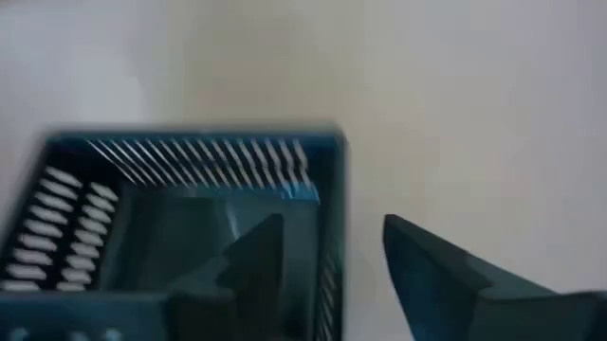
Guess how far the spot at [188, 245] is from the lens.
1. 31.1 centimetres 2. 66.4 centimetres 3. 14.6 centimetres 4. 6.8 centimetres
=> 3
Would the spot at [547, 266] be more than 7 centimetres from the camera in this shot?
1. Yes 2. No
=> 1
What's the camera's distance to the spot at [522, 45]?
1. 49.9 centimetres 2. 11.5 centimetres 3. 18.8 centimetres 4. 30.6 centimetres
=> 3
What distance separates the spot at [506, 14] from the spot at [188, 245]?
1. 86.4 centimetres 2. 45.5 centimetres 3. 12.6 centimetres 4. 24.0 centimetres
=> 4
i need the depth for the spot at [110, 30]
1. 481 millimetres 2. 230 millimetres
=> 2
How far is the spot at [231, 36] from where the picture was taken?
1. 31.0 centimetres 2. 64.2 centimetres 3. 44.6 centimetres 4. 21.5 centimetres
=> 4
